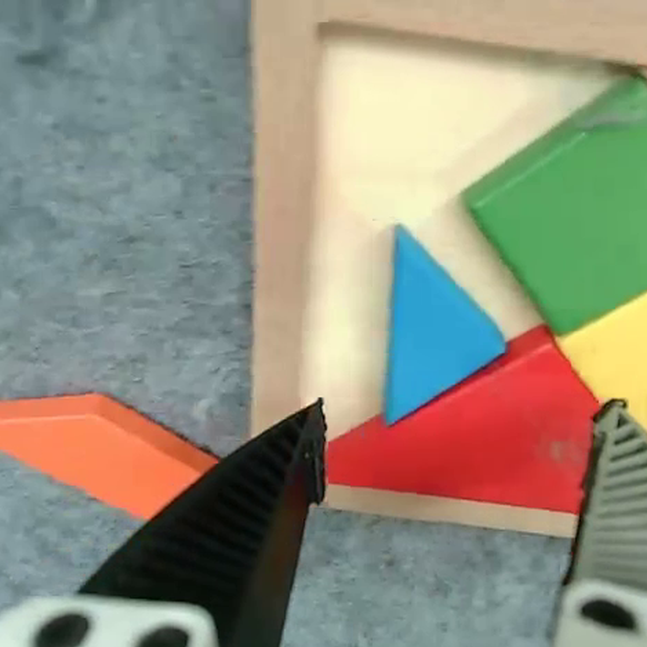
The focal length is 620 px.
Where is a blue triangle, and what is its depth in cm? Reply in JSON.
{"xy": [435, 333], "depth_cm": 13.1}
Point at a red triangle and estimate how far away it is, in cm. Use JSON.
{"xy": [460, 468], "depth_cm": 14.9}
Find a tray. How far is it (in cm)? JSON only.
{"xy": [273, 207], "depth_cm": 12.0}
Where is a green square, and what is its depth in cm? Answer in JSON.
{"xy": [599, 207], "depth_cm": 11.3}
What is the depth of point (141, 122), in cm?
11.8
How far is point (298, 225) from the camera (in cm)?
12.4
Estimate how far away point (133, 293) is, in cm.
13.8
